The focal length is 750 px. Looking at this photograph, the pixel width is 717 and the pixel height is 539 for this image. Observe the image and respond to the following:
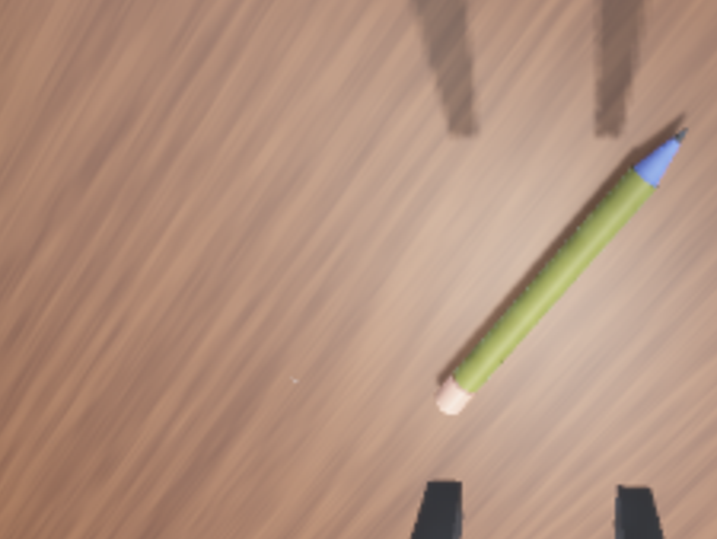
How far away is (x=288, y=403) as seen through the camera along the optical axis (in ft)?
0.743

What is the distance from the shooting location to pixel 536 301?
18.5 cm

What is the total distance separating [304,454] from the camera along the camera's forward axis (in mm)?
234

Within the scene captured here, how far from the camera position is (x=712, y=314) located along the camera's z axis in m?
0.185

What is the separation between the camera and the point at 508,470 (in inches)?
8.78

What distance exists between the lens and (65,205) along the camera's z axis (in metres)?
0.210

